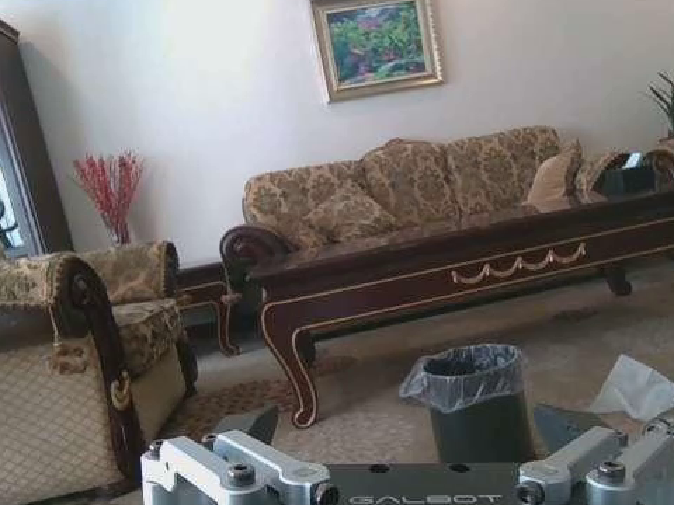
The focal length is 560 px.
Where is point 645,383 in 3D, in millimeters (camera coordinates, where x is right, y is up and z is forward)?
(769, -327, 1306)

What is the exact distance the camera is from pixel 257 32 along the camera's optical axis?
3695 millimetres

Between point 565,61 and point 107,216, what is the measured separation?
126.24 inches

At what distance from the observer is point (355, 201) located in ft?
10.920

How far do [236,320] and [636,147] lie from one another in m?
2.987

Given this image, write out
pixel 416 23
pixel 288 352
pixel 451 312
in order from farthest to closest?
pixel 416 23 > pixel 451 312 > pixel 288 352

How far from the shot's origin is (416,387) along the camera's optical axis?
3.912ft

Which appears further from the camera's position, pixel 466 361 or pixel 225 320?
pixel 225 320

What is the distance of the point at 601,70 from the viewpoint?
3850 millimetres

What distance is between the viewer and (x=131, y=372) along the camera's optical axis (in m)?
1.678

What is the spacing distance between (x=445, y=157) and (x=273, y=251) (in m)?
1.374

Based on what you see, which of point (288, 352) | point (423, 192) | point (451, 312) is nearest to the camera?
point (288, 352)

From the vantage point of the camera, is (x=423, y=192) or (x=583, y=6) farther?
(x=583, y=6)

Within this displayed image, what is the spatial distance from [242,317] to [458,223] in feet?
6.051

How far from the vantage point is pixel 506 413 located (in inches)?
43.80

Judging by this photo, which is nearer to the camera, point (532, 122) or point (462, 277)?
point (462, 277)

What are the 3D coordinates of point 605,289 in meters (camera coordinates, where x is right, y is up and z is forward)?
(1.350, -0.185, 2.678)

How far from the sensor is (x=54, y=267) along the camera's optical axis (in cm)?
133.8

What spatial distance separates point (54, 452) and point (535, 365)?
4.795 ft

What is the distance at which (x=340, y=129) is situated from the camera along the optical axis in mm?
3762

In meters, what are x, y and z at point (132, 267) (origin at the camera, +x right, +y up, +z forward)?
(-0.805, -0.062, 2.255)

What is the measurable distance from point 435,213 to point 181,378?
1868 mm

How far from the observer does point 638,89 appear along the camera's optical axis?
3.871 meters
